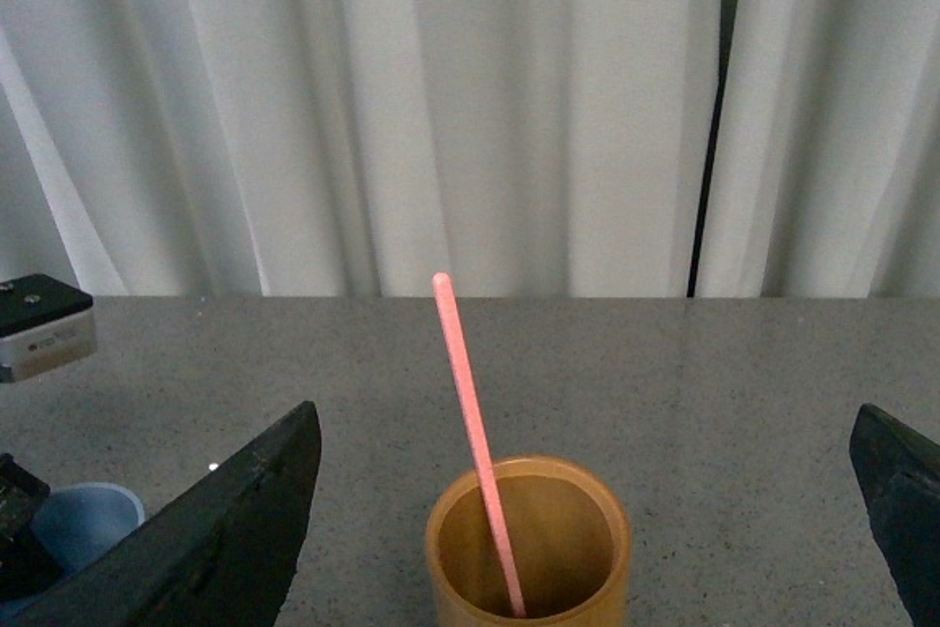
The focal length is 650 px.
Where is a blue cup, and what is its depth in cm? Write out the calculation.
Pixel: (85, 518)
Edges: (44, 546), (128, 490)
Size in the image = √((128 - 44)² + (546 - 490)²) = 101 px
Physical size ≈ 4.8 cm
Depth = focal length · physical size / size in the image = 650 · 4.8 / 101 = 30.9 cm
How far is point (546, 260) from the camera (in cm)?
67.5
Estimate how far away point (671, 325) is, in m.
0.60
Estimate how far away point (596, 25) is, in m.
0.52
